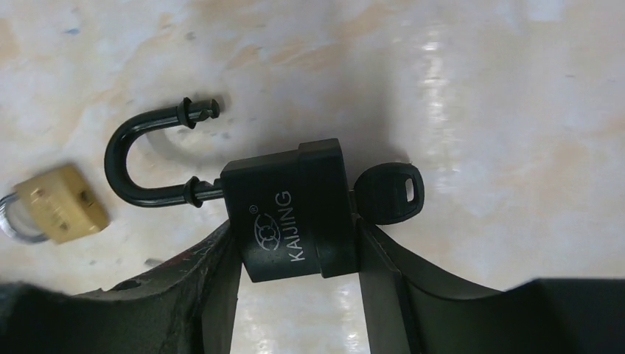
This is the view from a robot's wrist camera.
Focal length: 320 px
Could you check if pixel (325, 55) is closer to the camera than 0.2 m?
yes
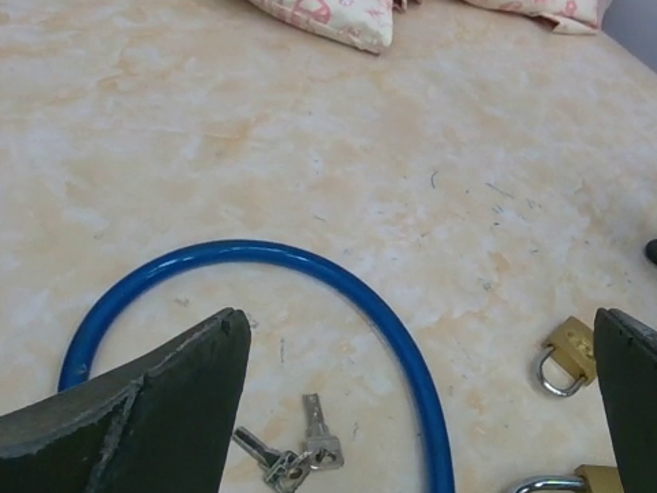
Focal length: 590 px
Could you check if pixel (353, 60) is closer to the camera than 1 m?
yes
